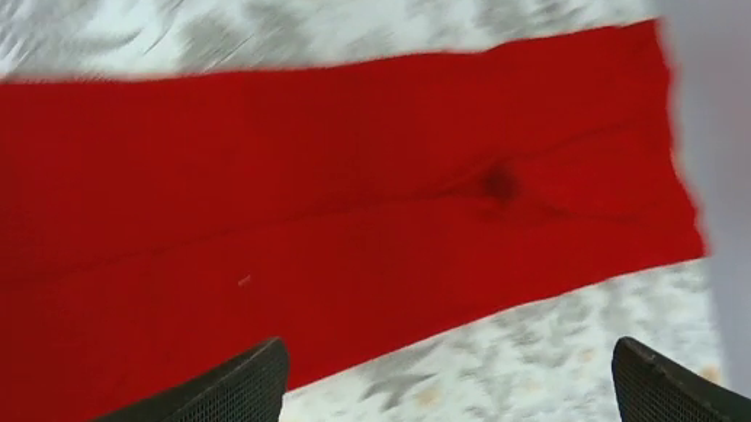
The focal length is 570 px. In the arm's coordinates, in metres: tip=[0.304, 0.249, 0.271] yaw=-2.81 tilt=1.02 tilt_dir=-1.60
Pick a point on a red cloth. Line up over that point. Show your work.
Red cloth: pixel (347, 211)
Going straight down, the gripper lands at: (257, 323)
Error right in the image ≈ 0.061 m
Error up in the image ≈ 0.078 m
Image right, in the arm's axes = (cos(yaw), sin(yaw)) = (cos(-2.81), sin(-2.81)) = (-0.946, -0.326)
Image up, in the arm's axes = (-sin(yaw), cos(yaw)) = (0.326, -0.946)
Move = error right × image right + error up × image up = 0.061 × (-0.946, -0.326) + 0.078 × (0.326, -0.946) = (-0.032, -0.094) m
Goal = tip + move = (0.304, 0.249) + (-0.032, -0.094) = (0.272, 0.155) m
Length of the move = √((-0.032)² + (-0.094)²) = 0.099 m
Lined up before moving (within 0.02 m)? 0.099 ≥ 0.02, so no
